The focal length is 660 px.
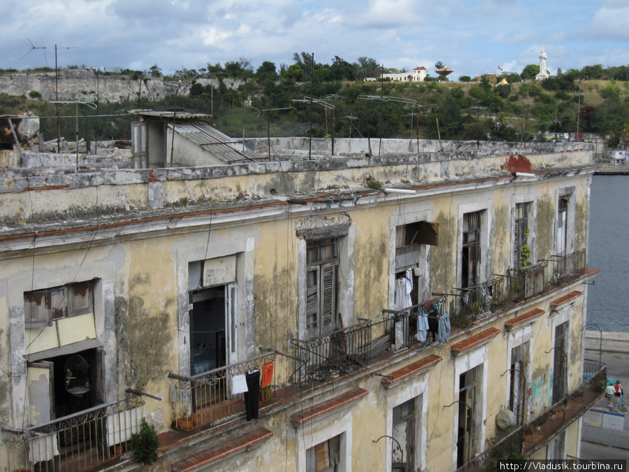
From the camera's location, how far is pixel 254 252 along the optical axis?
31.2ft

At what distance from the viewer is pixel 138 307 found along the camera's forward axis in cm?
811

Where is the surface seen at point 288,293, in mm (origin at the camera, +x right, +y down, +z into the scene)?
(-406, 888, 10164)

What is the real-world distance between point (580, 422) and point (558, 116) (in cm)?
6465

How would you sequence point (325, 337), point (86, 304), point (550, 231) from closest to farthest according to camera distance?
point (86, 304)
point (325, 337)
point (550, 231)

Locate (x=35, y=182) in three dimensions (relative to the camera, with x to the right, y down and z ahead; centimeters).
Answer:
(-303, -58, 711)

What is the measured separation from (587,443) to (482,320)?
12.9 m

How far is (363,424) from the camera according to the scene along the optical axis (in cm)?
1133

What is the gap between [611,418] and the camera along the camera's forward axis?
2022 centimetres

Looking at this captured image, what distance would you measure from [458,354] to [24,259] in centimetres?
913

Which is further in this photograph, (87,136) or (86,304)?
(87,136)

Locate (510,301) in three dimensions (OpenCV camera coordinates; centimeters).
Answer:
(461, 153, 1543)

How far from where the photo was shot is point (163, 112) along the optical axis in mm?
12953

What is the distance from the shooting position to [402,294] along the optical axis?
40.9 ft

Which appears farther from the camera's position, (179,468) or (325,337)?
(325,337)

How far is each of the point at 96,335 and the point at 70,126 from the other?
25.1m

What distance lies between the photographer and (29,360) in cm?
729

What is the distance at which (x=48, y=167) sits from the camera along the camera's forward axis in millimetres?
11844

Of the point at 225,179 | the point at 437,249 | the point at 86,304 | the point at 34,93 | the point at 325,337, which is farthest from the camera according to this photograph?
the point at 34,93

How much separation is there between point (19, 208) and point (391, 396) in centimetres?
740

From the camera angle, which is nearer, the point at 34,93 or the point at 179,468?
the point at 179,468

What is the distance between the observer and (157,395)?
8438mm

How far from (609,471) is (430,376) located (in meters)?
11.2
